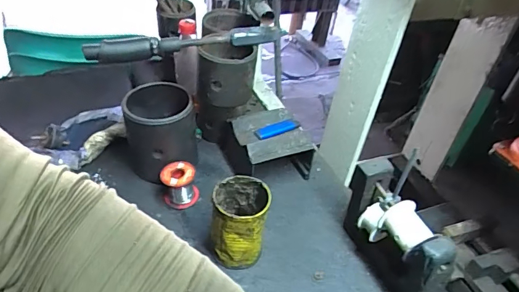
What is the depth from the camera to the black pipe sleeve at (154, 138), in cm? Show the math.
Edges: (159, 81), (159, 183)
Actual size across the line of sight ≈ 16.8 cm
Size in pixels = 183 - 81 = 102 px
Focal length ≈ 410 px
Distance = focal length * actual size / size in pixels = 410 * 16.8 / 102 = 67.5 cm
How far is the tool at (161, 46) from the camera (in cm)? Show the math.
Edges: (82, 52), (287, 34)
Actual size across the line of sight ≈ 28.6 cm
Size in pixels = sqrt((287 - 82)^2 + (52 - 34)^2) = 206 px
Distance = focal length * actual size / size in pixels = 410 * 28.6 / 206 = 56.9 cm
